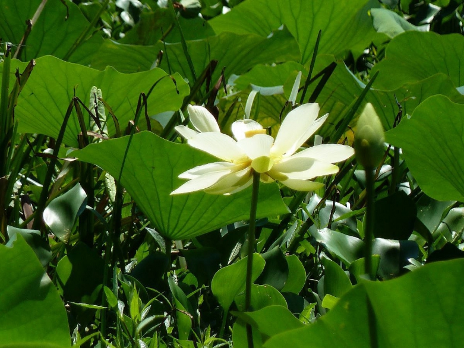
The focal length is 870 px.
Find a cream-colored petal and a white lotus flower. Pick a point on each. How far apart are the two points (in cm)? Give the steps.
Cream-colored petal: pixel (302, 169), depth ~ 89.5 cm
White lotus flower: pixel (258, 153), depth ~ 90.1 cm
Offset across the image ~ 4.8 cm
Depth offset = 90.1 - 89.5 = 0.6 cm
Straight-line distance = sqrt(offset across the image**2 + depth offset**2) = sqrt(4.8**2 + 0.6**2) = 4.8 cm
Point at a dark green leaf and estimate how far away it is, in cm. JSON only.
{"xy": [163, 180], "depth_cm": 122.4}
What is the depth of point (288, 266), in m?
1.213
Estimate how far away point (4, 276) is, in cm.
92.8
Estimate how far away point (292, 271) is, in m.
1.225
